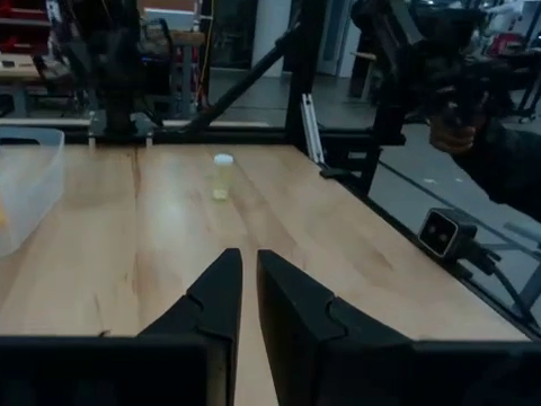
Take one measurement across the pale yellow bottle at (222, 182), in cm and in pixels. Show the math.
Physical span ≈ 6.8 cm
Endpoints: (222, 200), (224, 154)
Span in the image = √((224 − 222)² + (200 − 154)²) = 46 px
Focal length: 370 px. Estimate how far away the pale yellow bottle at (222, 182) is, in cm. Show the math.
Depth = focal length × physical span ÷ span in the image = 370 × 6.8 ÷ 46 = 54.7 cm
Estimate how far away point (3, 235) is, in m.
0.37
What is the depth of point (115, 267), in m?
0.37
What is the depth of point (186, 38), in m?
2.30
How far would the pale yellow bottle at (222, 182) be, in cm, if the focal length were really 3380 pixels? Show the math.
Depth = focal length × physical span ÷ span in the image = 3380 × 6.8 ÷ 46 = 499.7 cm
